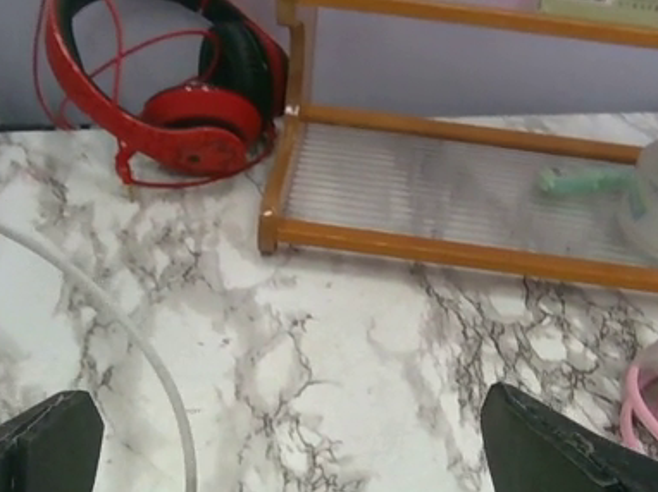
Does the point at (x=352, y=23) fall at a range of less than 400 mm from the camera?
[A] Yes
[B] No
[B] No

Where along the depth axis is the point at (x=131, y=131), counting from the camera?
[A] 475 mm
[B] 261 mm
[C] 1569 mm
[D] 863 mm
[A] 475 mm

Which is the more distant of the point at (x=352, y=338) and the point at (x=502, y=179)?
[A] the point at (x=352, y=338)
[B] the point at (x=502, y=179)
[B] the point at (x=502, y=179)

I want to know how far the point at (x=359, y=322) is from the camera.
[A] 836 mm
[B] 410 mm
[B] 410 mm

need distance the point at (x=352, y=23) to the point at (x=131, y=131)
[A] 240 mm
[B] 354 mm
[A] 240 mm

